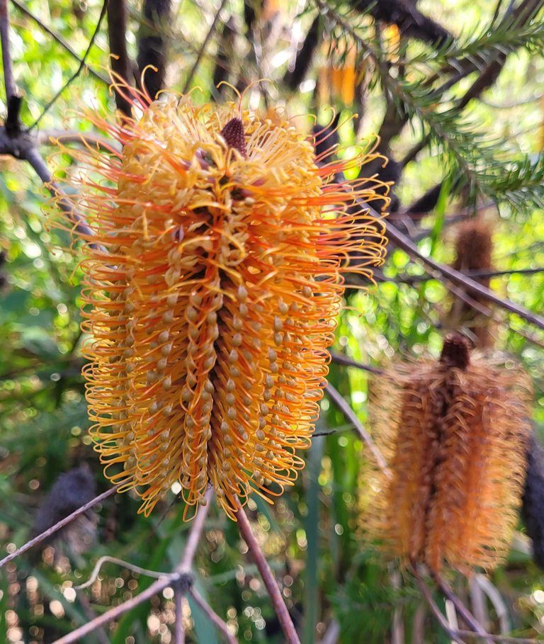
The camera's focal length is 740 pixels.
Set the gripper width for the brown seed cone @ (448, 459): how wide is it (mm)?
about 77 millimeters

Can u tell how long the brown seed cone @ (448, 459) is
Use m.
about 0.124 meters

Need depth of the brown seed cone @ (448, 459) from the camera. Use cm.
about 38.3 centimeters

